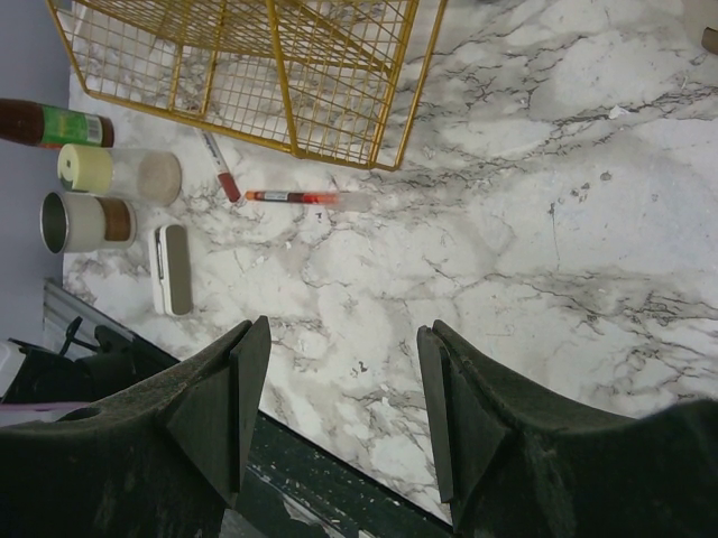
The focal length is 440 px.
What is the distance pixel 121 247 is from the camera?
566mm

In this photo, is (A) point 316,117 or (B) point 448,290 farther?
(A) point 316,117

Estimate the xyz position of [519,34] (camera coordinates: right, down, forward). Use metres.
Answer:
(0.103, -0.156, 0.285)

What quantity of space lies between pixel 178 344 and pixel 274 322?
0.171 m

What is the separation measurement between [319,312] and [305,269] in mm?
41

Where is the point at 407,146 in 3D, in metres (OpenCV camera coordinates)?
(0.035, -0.097, 0.338)

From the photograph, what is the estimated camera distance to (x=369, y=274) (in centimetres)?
36.6

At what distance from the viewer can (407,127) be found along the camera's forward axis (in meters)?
0.334

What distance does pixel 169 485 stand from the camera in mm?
72

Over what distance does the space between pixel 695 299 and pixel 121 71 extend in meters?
0.652

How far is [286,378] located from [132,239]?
0.301 metres

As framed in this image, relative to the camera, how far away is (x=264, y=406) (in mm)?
452

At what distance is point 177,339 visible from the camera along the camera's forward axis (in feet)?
1.745

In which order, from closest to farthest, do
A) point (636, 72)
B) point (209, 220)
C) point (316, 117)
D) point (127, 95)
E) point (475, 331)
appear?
point (636, 72), point (475, 331), point (316, 117), point (209, 220), point (127, 95)

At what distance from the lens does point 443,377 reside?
108mm

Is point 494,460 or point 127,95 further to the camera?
point 127,95

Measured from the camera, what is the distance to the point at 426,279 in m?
0.336

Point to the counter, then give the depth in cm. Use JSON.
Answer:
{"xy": [505, 224], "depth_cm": 30.0}
